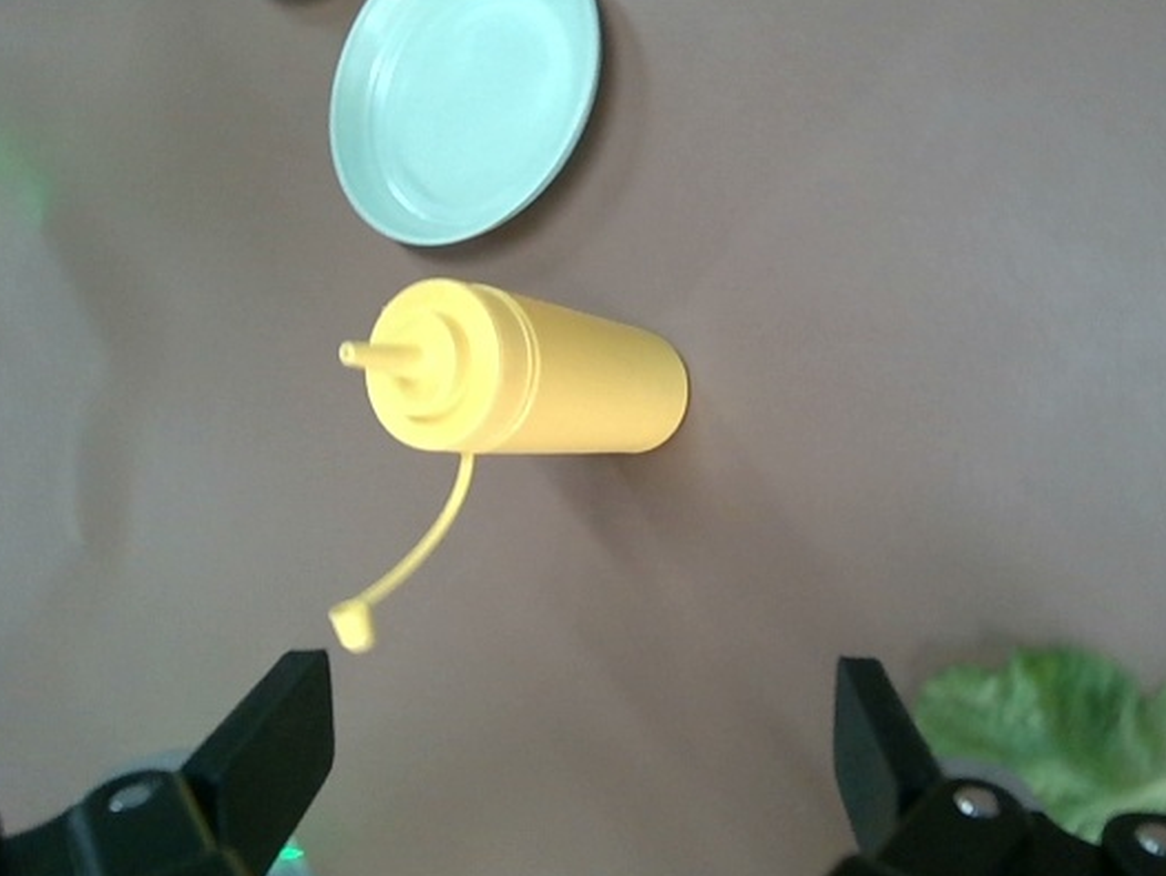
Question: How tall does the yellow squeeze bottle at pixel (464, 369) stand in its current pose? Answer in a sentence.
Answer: The yellow squeeze bottle at pixel (464, 369) rises 18.4 centimetres from the table.

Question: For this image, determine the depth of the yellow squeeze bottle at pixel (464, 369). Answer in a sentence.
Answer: Seen from the camera, the yellow squeeze bottle at pixel (464, 369) lies at a depth of 29.4 centimetres.

